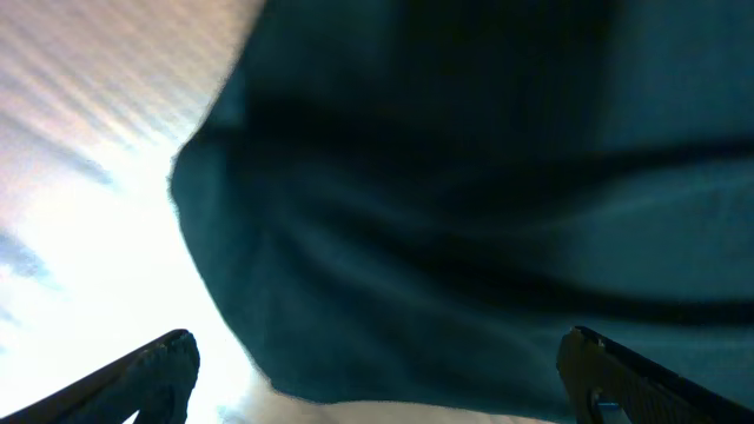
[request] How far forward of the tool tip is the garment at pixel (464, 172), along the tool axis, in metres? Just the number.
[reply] 0.100
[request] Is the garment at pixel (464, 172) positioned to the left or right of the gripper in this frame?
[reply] right
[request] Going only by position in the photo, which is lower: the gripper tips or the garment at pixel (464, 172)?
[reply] the gripper tips
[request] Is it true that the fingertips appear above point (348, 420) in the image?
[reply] yes
